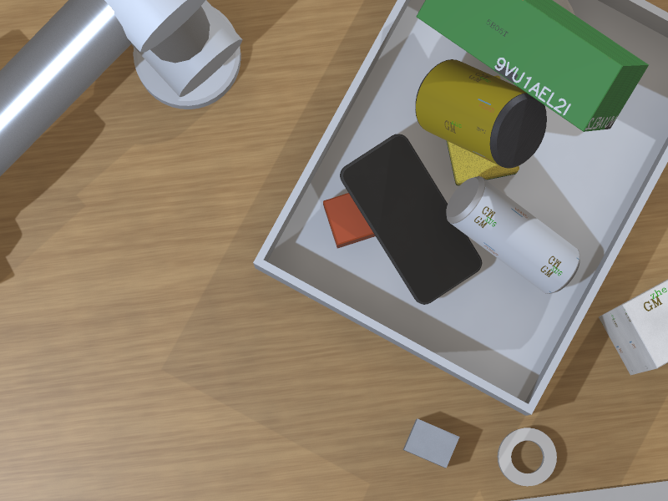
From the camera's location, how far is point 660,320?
7.793ft

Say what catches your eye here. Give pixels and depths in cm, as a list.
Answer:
- block (431, 443): 253.4 cm
- can (480, 113): 246.0 cm

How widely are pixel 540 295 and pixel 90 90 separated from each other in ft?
1.588

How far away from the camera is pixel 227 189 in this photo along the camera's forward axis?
8.522 feet

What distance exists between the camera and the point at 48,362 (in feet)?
8.479

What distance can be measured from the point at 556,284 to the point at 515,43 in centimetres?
24.3

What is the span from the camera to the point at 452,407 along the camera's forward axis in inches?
101.65

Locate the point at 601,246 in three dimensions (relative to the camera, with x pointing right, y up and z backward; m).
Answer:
(0.261, 0.004, -2.591)

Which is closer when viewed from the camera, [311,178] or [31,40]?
[31,40]

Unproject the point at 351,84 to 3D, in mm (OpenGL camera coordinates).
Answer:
(16, 158, -2530)

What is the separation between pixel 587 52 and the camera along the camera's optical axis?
2.429 metres

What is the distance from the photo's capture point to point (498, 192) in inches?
98.92

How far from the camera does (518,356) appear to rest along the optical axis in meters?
2.583

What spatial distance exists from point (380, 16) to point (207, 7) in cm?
23.2

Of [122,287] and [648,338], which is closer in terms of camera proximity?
[648,338]

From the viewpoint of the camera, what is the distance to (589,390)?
8.476 ft

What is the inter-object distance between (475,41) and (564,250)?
0.223 meters
